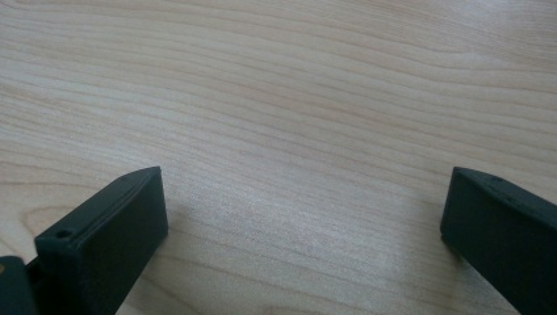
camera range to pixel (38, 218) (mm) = 99
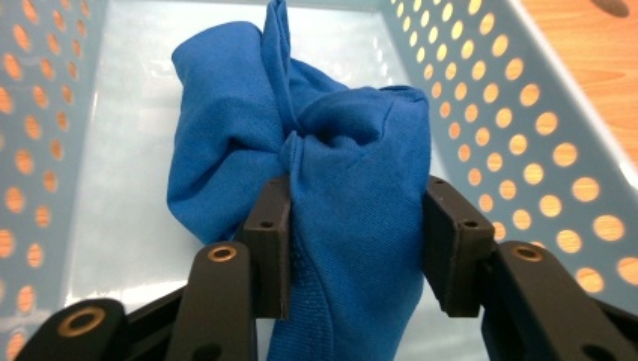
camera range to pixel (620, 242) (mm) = 110
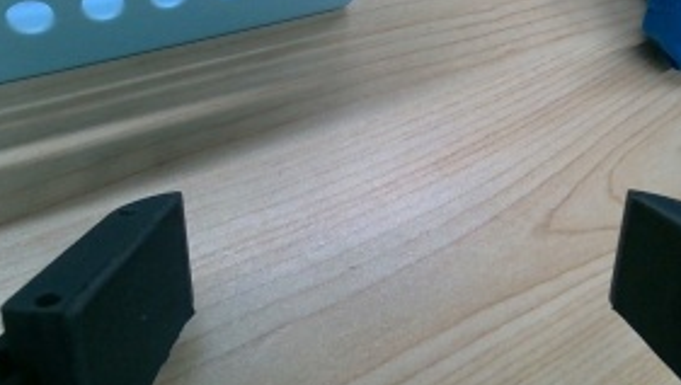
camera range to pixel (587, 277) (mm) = 143
